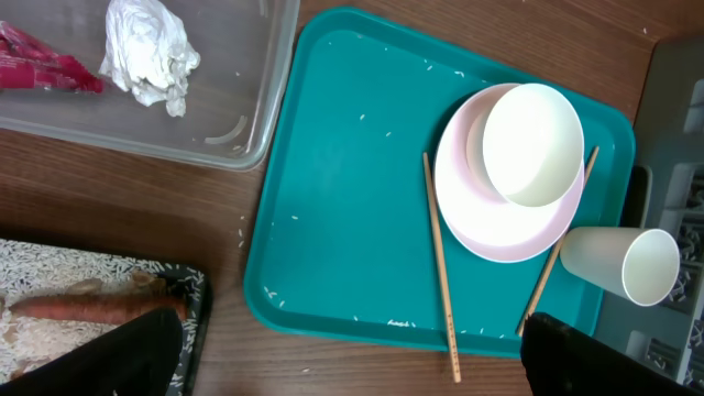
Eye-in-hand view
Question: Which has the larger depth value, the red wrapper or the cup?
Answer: cup

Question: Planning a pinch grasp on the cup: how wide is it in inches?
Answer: 2.7

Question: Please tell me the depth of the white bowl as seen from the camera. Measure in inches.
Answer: 15.2

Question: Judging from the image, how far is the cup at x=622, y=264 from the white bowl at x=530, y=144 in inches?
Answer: 5.7

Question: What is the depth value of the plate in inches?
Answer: 15.1

